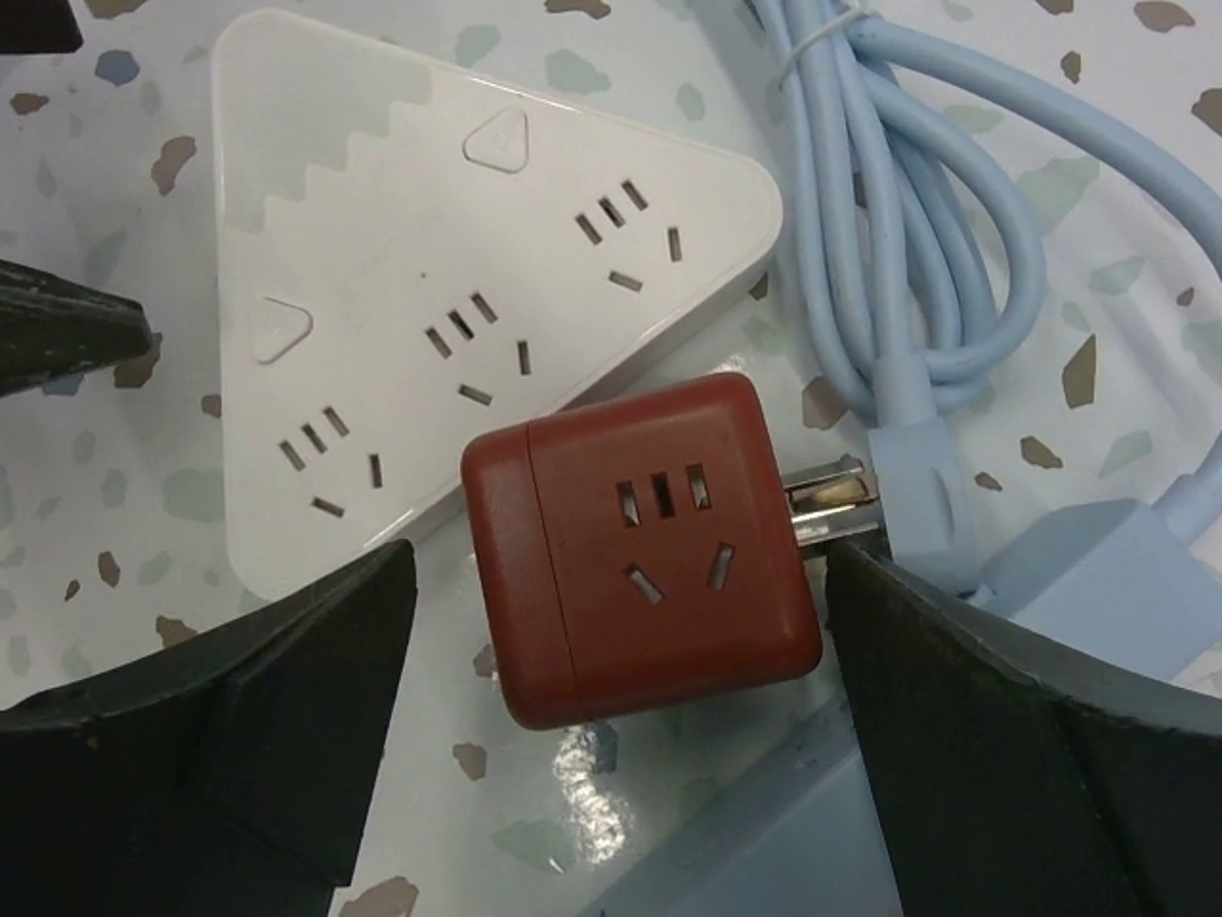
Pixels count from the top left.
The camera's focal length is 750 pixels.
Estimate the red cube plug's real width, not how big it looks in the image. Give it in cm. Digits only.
5.6
